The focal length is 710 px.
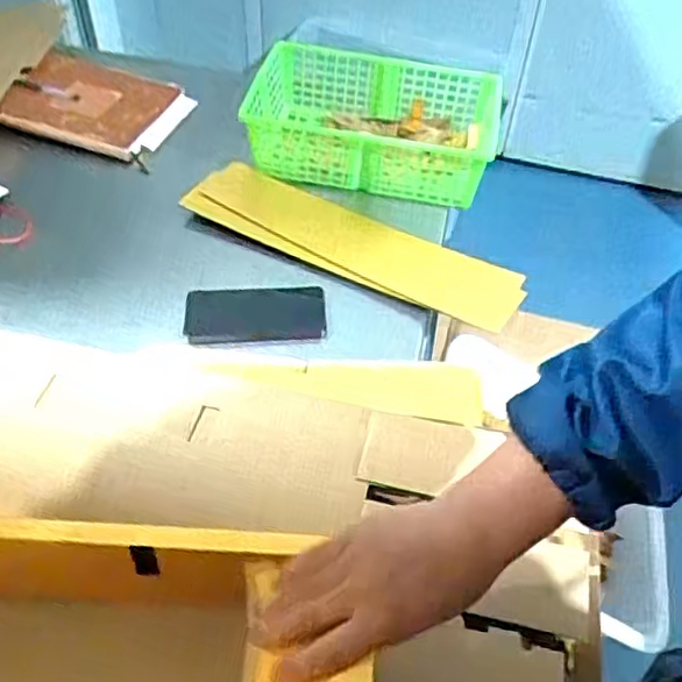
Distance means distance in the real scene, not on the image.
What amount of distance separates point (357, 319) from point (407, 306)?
0.062 metres

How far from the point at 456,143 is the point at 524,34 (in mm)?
907

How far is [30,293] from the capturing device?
86.5cm

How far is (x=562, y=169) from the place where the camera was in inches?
80.54

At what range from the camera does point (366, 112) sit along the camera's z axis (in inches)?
43.06

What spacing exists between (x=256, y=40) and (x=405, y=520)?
80.15 inches

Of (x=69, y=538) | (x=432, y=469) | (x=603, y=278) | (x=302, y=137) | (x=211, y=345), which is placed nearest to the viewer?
(x=69, y=538)

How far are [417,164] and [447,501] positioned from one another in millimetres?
581

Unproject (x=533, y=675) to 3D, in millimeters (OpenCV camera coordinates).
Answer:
(136, 236, 492)

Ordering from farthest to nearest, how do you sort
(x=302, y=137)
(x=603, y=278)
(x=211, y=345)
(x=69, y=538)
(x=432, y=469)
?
(x=603, y=278) > (x=302, y=137) > (x=211, y=345) > (x=432, y=469) > (x=69, y=538)

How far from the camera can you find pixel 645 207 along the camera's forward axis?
6.315ft

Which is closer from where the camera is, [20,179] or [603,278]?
[20,179]

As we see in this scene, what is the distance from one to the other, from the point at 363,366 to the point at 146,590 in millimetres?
334

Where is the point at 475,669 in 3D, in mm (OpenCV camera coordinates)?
(95, 232, 493)

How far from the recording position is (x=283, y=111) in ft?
3.485

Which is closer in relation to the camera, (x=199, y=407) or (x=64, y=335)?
(x=199, y=407)

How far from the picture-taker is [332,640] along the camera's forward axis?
426mm

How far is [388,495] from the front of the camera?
59.6cm

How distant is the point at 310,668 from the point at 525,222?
1.570m

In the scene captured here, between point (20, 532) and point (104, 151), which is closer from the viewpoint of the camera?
point (20, 532)

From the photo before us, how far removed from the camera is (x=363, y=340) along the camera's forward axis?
2.696 feet

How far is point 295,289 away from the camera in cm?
84.8

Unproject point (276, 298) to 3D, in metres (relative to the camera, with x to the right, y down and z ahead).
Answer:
(-0.075, -0.050, 0.831)
